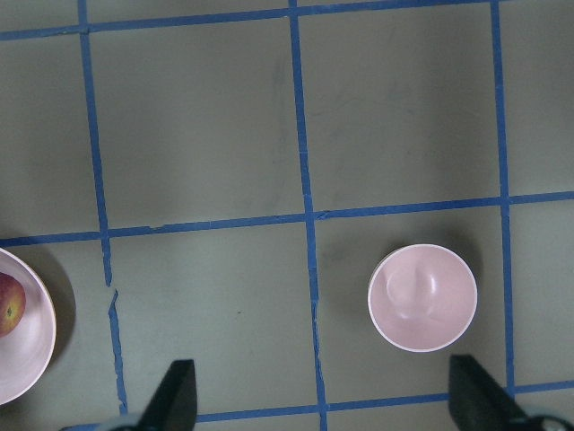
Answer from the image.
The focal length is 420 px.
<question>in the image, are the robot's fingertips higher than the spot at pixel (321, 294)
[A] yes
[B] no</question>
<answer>[B] no</answer>
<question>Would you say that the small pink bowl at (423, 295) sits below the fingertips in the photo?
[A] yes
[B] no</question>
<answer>[B] no</answer>
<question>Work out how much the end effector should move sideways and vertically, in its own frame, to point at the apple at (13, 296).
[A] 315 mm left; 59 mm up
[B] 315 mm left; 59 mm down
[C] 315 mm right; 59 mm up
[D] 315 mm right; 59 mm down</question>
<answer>[B] 315 mm left; 59 mm down</answer>
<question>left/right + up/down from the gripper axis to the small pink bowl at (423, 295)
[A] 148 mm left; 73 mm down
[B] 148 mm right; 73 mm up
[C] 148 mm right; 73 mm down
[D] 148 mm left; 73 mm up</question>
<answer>[C] 148 mm right; 73 mm down</answer>
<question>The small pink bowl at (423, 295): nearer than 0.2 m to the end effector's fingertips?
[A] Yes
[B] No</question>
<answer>[B] No</answer>
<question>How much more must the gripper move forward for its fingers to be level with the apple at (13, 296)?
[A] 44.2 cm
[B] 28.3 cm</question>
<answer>[B] 28.3 cm</answer>
